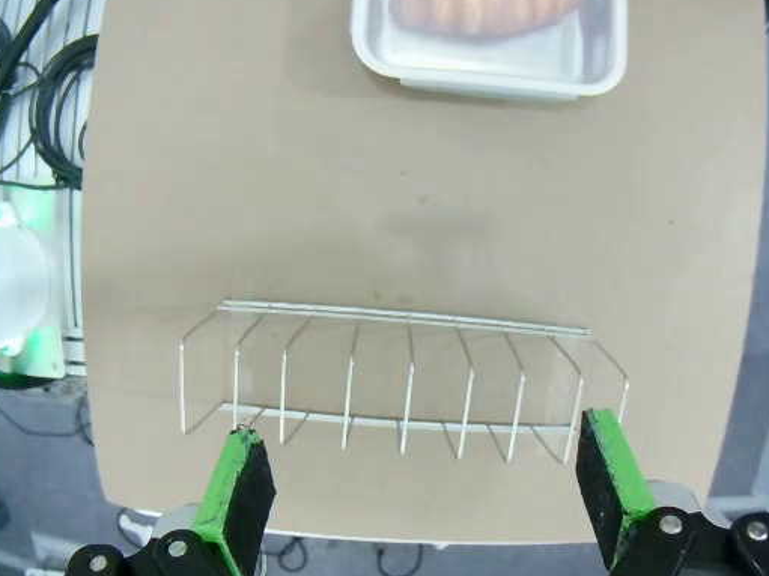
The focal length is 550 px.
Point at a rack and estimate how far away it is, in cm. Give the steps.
Pixel: (455, 376)
Edge pixels: (397, 448), (408, 312)
Span in pixels = √((408 − 397)² + (448 − 312)²) = 136 px
Real span ≈ 11.5 cm
Depth = focal length × real span / span in pixels = 550 × 11.5 / 136 = 46.5 cm
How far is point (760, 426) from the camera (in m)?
1.44
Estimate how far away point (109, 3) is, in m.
0.38
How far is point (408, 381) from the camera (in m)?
0.44
